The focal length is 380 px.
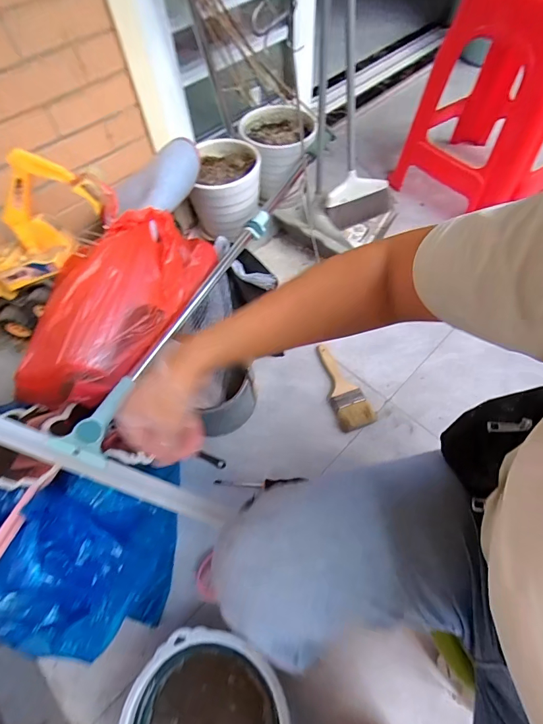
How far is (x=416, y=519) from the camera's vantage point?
0.347m

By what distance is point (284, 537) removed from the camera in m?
0.299

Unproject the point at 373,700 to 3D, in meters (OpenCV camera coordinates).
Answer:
(0.158, 0.520, 0.577)

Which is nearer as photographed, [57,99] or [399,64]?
[57,99]

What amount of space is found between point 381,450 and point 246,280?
0.487 meters

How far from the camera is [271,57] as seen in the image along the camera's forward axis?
0.949 metres

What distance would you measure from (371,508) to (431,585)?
87mm

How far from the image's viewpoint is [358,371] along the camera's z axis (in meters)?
0.881

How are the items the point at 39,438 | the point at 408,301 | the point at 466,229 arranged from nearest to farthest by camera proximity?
the point at 466,229
the point at 408,301
the point at 39,438

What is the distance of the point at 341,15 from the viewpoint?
0.956 m

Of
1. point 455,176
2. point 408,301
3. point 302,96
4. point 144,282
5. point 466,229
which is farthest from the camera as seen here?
point 302,96

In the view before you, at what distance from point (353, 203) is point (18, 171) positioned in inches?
30.91

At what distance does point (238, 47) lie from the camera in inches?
36.78

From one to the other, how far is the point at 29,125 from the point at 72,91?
10.7cm

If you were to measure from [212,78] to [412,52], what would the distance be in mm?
1144

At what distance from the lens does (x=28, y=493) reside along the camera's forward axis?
1.581ft

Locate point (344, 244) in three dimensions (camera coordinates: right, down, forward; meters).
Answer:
(0.193, -0.309, 0.993)

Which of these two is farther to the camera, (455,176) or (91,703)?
(455,176)

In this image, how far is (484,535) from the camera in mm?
343

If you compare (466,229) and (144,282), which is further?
(144,282)

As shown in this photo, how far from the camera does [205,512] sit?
52.1cm

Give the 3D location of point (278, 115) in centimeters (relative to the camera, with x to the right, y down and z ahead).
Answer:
(2.0, -70.9, 107.8)

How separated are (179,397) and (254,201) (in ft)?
2.705
